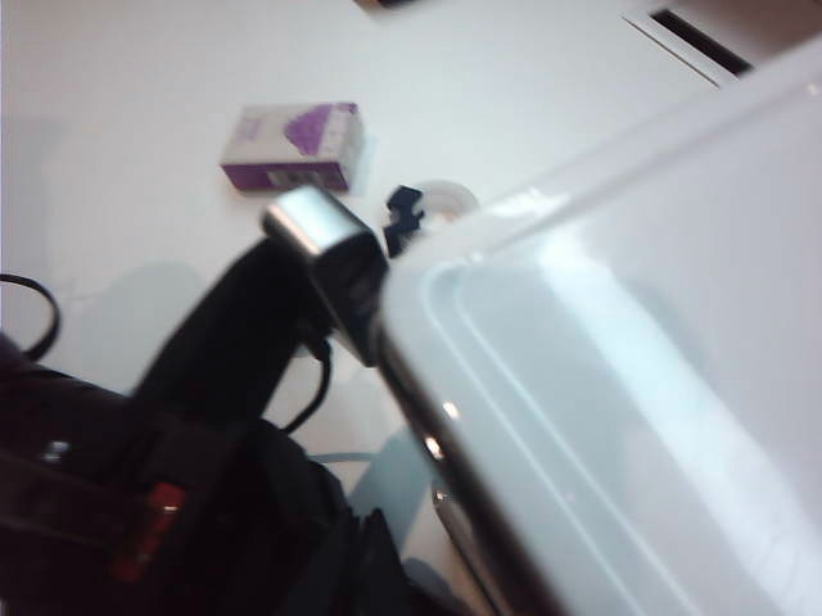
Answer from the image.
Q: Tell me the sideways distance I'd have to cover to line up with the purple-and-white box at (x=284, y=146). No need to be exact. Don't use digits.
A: Left: eight centimetres
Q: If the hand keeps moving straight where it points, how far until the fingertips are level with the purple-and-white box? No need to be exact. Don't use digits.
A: Twenty-eight centimetres
